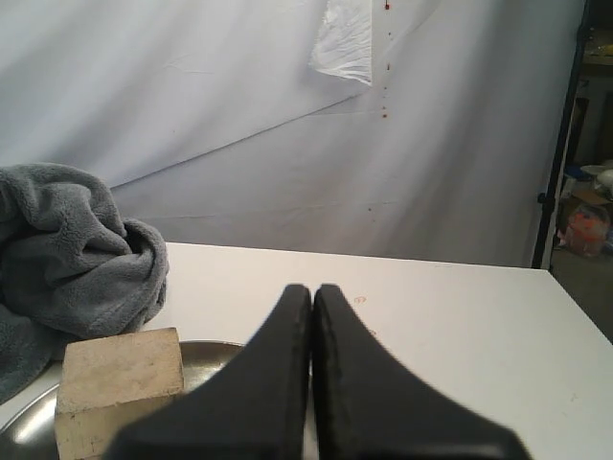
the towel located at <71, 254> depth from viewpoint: 43cm.
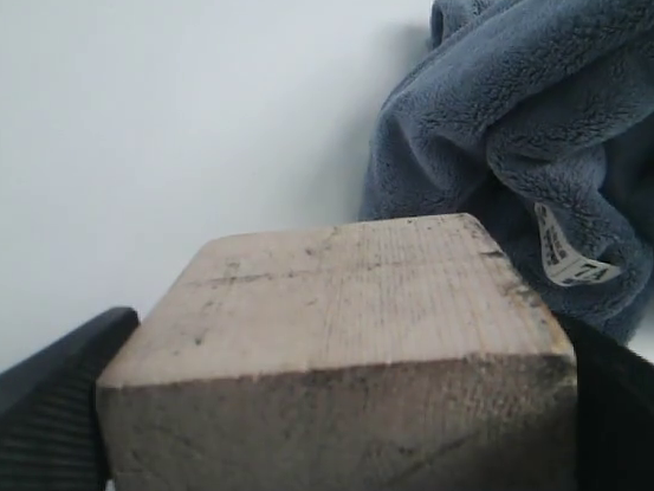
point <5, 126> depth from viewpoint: 31cm.
